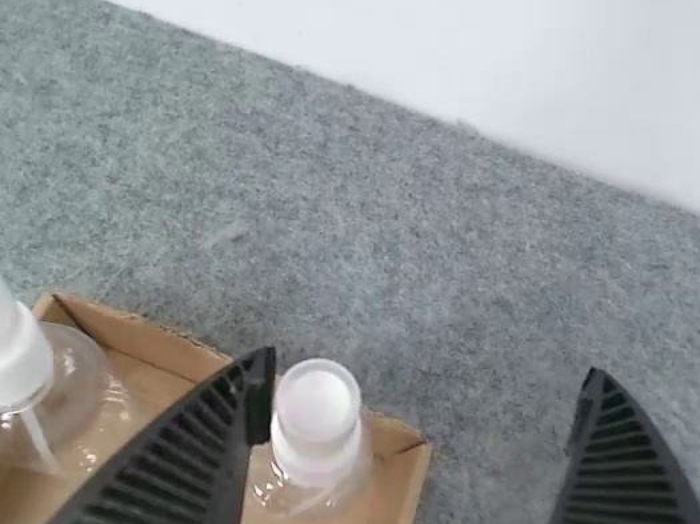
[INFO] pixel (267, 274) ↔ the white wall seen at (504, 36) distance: 209 millimetres
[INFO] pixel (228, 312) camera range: 355 millimetres
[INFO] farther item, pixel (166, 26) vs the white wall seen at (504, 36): Pixel (166, 26)
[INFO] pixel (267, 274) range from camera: 371 millimetres
